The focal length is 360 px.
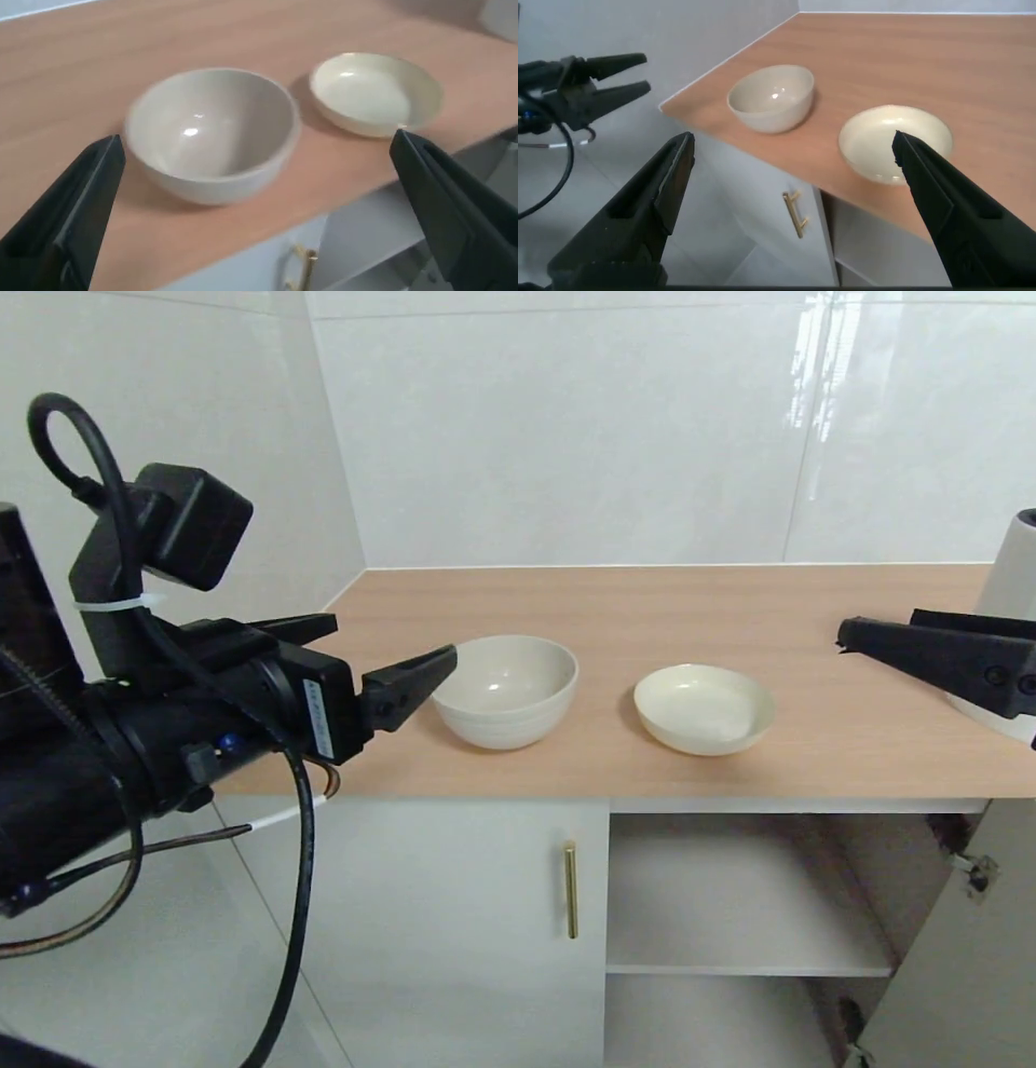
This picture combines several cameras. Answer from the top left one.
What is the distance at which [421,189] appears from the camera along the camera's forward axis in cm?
10.9

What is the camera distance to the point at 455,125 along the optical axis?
0.41 m

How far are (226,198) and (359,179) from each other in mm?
136

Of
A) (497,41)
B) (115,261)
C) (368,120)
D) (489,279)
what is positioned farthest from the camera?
(497,41)

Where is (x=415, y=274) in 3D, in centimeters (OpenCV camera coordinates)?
(37.4, 31.3, 87.9)

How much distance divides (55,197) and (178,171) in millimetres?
238

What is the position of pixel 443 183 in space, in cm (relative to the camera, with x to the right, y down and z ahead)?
(5.0, 1.0, 10.0)

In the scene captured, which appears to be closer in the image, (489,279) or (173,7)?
(489,279)

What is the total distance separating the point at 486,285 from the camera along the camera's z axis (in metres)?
0.08

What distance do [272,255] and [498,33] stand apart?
481 millimetres

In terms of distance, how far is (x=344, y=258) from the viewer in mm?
681

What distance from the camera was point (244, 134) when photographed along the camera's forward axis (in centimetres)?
36.0

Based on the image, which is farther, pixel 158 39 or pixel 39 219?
pixel 158 39

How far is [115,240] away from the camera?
0.28m

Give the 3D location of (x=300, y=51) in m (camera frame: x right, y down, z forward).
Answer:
(0.059, -0.136, 0.535)

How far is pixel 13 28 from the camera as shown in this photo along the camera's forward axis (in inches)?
22.26

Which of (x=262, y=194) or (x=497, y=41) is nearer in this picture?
(x=262, y=194)

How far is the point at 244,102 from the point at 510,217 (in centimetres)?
28.5

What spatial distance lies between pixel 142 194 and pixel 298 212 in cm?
14.0

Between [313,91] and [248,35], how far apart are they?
218mm

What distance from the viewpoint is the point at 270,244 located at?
34.0 cm

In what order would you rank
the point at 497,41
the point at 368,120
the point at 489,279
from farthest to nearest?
the point at 497,41 > the point at 368,120 > the point at 489,279

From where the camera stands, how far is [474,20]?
625mm
